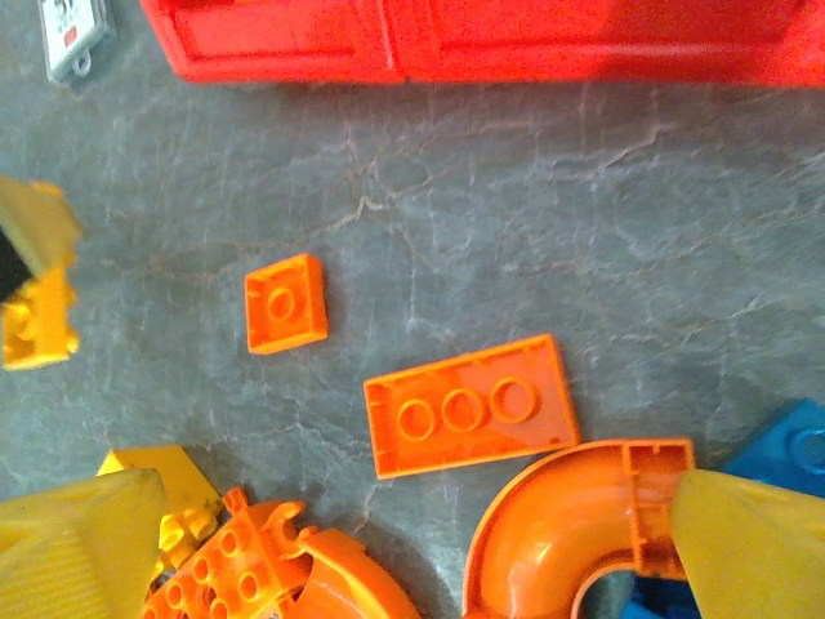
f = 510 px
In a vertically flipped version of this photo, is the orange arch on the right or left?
Right
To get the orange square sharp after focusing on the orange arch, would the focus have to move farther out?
Yes
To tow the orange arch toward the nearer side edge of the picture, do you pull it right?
Yes
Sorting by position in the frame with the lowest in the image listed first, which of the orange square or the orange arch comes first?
The orange arch
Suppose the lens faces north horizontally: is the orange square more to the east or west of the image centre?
West
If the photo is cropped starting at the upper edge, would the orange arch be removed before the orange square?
No
